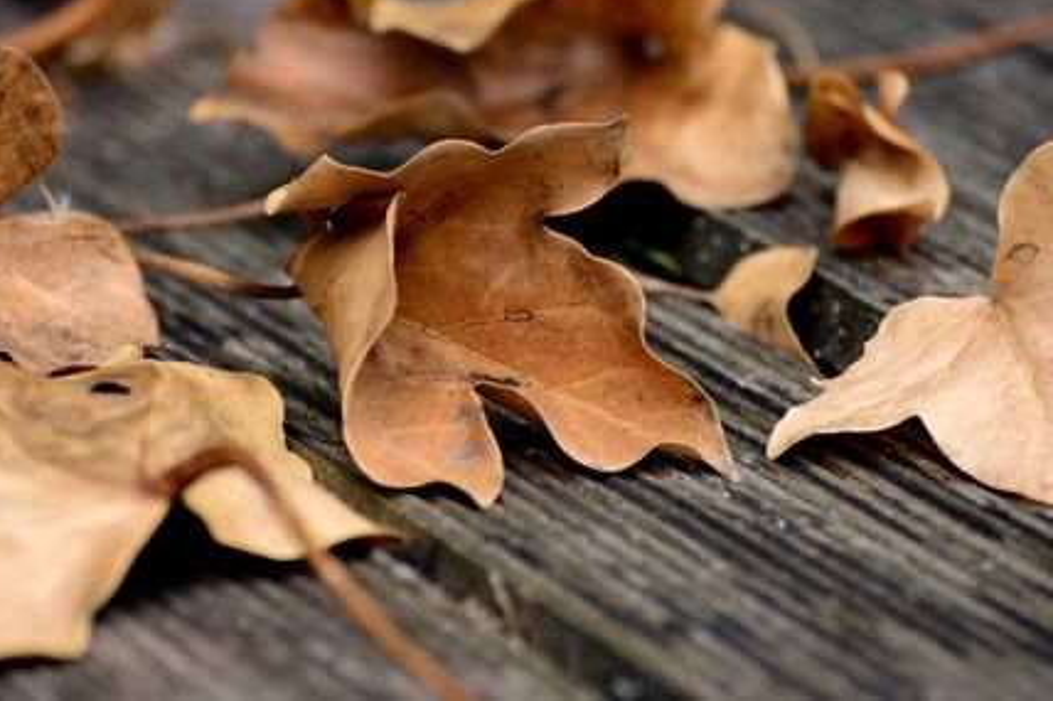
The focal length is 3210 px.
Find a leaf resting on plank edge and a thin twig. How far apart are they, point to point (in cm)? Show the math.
Leaf resting on plank edge: at (537, 65), depth: about 49.1 cm
Thin twig: at (212, 276), depth: about 43.3 cm
Gap in the image plane: about 5.6 cm
Depth gap = 49.1 - 43.3 = 5.8 cm
Total distance = sqrt(gap in the image plane^2 + depth gap^2) = sqrt(5.6^2 + 5.8^2) = 8.1 cm
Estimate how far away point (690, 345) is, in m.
0.430
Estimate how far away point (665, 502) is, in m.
0.388
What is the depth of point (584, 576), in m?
0.372
